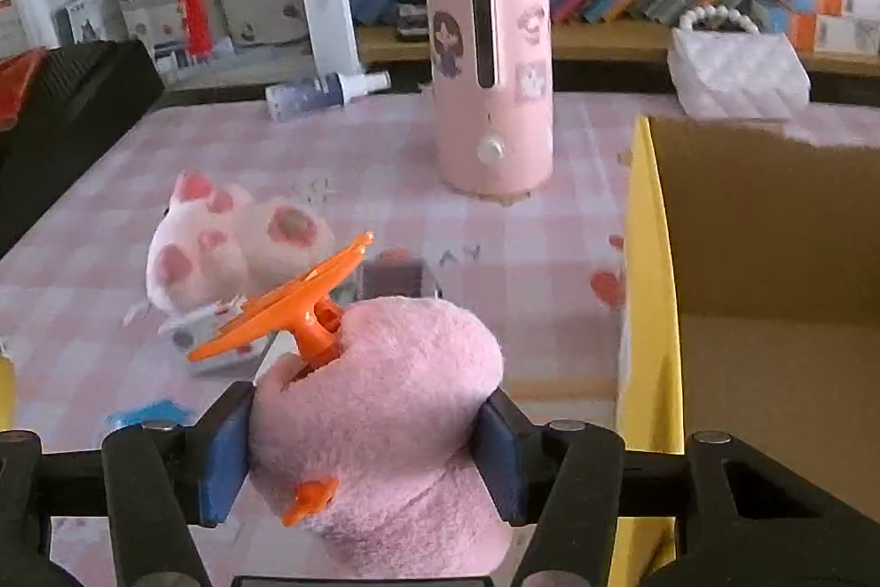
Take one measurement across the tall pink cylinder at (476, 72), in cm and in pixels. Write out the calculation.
Real size ≈ 8.2 cm
Edges: (432, 75), (551, 69)
Size in the image = √((551 − 432)² + (75 − 69)²) = 119 px
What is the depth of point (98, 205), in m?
0.546
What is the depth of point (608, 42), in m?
0.611
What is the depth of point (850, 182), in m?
0.264
